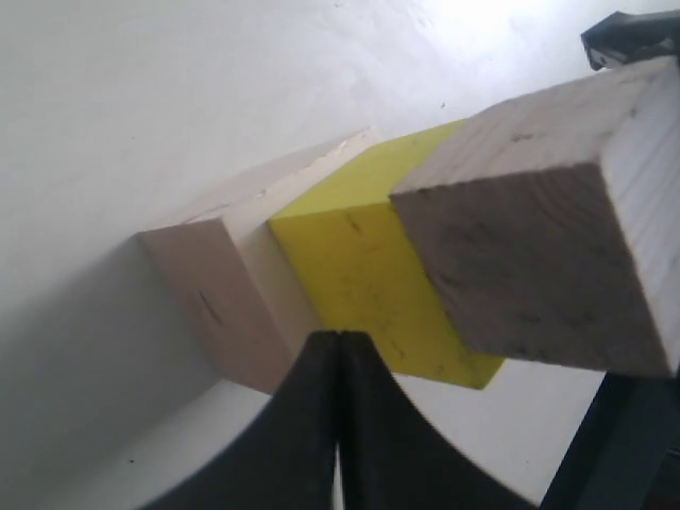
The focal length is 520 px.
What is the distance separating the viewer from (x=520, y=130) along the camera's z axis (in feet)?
0.400

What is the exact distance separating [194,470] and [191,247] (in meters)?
0.110

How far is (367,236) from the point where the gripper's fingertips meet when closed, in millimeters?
39

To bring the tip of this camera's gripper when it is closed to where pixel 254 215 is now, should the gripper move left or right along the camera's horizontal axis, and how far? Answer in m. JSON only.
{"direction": "left", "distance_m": 0.029}

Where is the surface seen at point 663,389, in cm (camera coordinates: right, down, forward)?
(31.1, 15.1, 50.5)

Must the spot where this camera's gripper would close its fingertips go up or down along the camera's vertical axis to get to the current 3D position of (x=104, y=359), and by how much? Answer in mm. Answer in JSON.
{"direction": "down", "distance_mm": 21}

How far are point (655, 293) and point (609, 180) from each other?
0.082 feet

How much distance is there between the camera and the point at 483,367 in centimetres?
14.3

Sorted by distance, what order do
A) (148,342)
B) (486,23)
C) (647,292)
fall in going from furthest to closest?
(486,23), (148,342), (647,292)

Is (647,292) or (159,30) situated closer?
(647,292)

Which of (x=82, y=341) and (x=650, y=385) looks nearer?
(x=82, y=341)

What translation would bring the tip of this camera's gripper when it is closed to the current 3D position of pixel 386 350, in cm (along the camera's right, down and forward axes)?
(1.4, 0.6, 4.7)

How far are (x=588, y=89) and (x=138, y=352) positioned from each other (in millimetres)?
194

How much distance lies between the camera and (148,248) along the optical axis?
22.6 centimetres

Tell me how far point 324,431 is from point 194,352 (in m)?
0.175

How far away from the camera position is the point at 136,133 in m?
0.229

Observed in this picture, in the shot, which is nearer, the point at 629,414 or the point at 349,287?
the point at 349,287

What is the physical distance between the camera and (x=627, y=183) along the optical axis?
0.094 m

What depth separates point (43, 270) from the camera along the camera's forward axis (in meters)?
0.204

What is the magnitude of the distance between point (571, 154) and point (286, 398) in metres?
0.066

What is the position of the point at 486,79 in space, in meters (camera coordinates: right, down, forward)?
(0.110, -0.113, 0.391)

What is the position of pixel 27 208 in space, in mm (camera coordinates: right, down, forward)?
(-119, -9, 202)

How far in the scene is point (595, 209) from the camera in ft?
0.308

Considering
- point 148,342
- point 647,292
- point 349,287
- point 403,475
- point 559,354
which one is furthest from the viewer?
point 148,342

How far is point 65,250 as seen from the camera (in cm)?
20.9

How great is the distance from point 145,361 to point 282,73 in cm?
15.8

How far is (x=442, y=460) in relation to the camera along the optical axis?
7.0 centimetres
